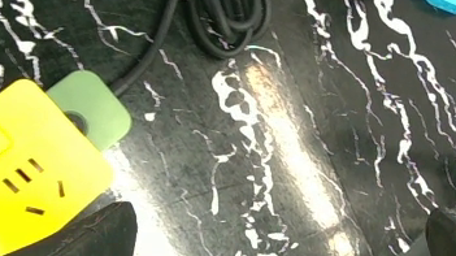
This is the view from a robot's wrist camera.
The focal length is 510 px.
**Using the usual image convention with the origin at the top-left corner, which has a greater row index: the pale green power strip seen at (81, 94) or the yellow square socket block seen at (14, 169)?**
the yellow square socket block

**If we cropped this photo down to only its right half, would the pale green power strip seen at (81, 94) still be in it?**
no

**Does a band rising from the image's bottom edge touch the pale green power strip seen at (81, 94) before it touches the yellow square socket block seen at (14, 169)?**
no

